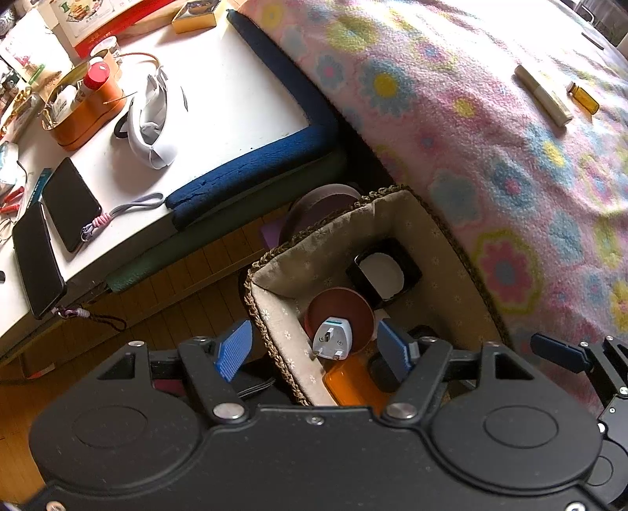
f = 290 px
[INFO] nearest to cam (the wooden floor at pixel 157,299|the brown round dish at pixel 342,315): The brown round dish
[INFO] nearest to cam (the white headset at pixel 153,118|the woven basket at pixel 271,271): The woven basket
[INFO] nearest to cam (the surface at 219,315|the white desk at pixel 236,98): The white desk at pixel 236,98
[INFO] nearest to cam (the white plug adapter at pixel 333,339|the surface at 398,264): The white plug adapter at pixel 333,339
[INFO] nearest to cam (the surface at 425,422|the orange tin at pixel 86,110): The surface at 425,422
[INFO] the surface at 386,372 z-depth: 287 millimetres
